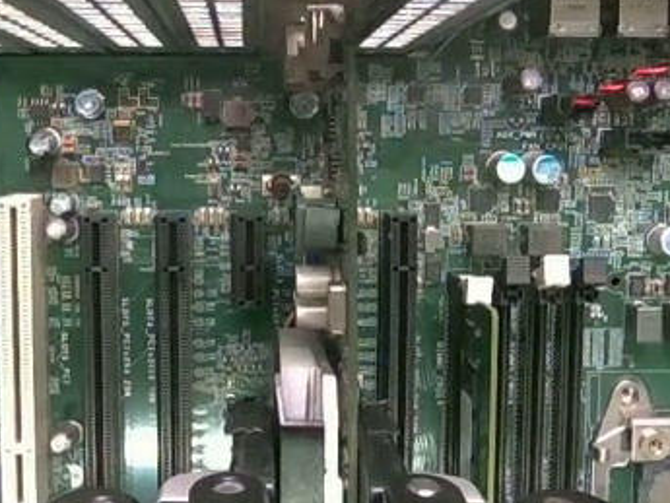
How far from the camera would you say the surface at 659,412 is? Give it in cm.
22.9
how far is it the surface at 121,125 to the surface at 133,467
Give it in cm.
9.5
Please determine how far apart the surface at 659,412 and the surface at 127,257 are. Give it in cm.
15.6
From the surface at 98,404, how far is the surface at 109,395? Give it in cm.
0.4
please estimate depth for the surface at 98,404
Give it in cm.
20.9
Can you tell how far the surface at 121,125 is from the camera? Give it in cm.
20.1
